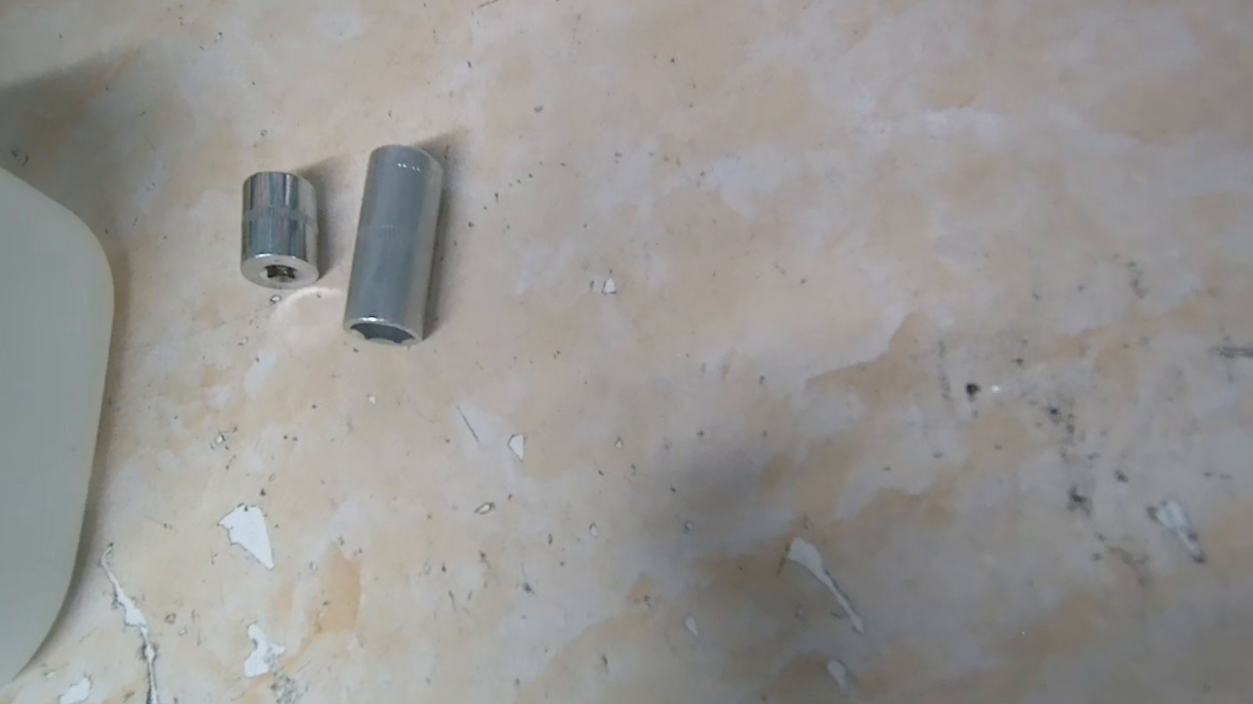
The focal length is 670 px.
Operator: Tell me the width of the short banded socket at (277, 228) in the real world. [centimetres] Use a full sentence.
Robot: In reality, the short banded socket at (277, 228) is 1.9 cm wide.
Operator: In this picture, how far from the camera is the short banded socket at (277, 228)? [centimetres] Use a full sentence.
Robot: The image puts the short banded socket at (277, 228) at a depth of 18.0 cm.
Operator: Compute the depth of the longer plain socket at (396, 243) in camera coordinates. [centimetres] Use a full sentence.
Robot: The camera is separated from the longer plain socket at (396, 243) by 16.8 cm.
